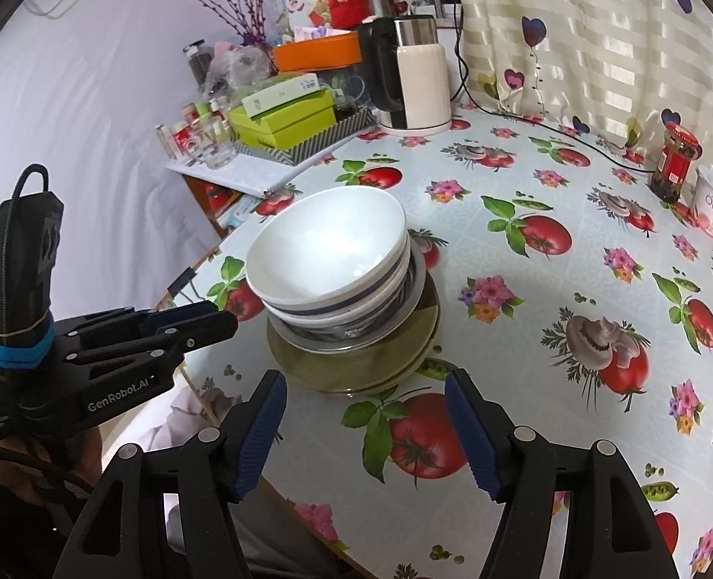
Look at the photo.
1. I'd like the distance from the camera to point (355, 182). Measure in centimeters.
Roughly 43 cm
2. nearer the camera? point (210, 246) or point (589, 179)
Point (589, 179)
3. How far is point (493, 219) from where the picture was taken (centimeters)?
Roughly 32 cm
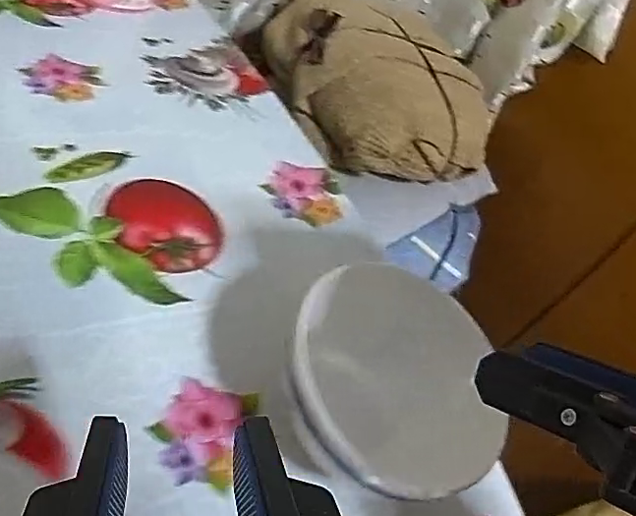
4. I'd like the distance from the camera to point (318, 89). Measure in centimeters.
Roughly 65 cm
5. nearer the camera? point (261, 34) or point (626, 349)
Point (261, 34)
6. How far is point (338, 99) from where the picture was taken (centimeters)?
Roughly 64 cm
